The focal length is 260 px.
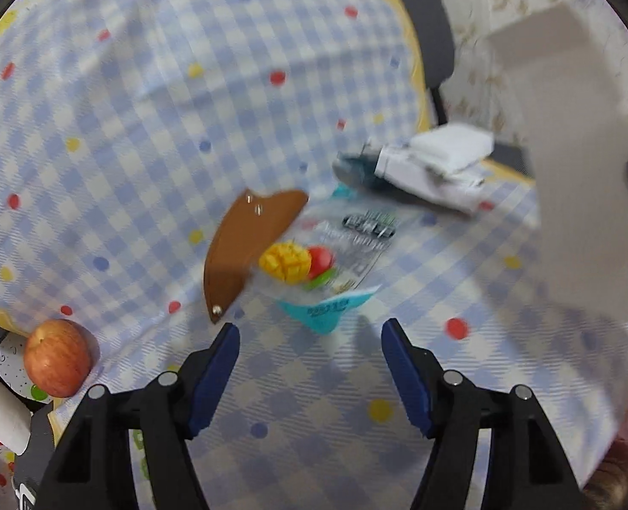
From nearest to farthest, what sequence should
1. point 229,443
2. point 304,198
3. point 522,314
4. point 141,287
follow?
point 229,443 < point 522,314 < point 141,287 < point 304,198

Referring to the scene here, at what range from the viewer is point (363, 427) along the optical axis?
105mm

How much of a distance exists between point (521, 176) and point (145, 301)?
43.0cm

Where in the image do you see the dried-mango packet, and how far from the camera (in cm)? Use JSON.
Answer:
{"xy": [324, 269], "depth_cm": 17.8}

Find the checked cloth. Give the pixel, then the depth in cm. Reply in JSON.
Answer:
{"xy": [140, 124], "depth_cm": 14.5}

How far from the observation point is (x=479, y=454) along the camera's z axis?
76 mm

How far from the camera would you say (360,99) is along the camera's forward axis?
9.98 inches

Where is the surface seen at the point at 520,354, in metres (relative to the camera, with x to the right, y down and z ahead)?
(0.120, 0.056, 0.109)

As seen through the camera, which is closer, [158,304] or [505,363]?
[505,363]

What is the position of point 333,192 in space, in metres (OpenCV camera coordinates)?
(0.020, -0.065, 0.269)

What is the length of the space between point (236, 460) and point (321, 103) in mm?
293

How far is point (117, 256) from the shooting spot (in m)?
0.169

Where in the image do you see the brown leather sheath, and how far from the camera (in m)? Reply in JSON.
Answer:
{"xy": [247, 247], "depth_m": 0.211}

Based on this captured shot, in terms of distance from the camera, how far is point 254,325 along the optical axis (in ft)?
0.562

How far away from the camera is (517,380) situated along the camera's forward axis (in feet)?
0.322

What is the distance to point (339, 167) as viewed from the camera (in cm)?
28.2

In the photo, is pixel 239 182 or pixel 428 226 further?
pixel 239 182

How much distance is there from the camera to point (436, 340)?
128 millimetres

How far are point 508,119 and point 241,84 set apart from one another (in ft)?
1.631

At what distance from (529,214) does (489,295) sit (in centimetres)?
12.7
